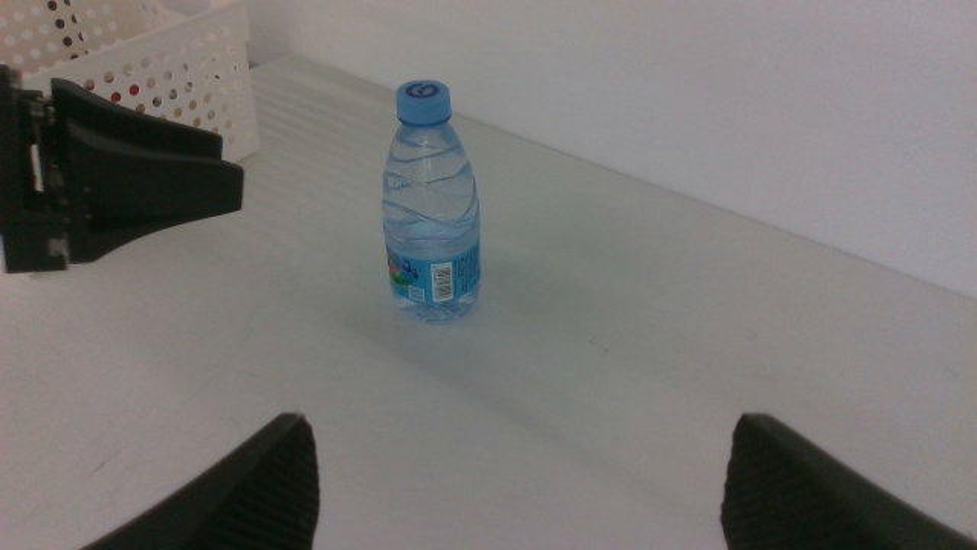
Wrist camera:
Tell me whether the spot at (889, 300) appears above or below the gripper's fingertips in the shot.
Above.
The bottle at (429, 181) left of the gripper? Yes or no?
Yes.
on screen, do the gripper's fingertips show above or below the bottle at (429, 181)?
Below.
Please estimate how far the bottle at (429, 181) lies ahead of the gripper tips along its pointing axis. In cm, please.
29.7cm.
